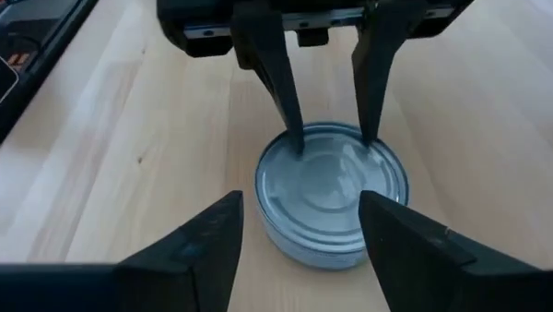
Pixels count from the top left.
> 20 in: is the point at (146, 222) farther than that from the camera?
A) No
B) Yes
A) No
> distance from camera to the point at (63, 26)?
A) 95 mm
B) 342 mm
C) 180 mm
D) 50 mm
B) 342 mm
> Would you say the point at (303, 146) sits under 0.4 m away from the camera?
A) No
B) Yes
B) Yes
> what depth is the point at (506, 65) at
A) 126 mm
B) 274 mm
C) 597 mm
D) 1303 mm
B) 274 mm
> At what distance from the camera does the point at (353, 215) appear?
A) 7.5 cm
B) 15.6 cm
B) 15.6 cm
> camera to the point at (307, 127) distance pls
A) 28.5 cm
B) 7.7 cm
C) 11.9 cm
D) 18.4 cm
D) 18.4 cm
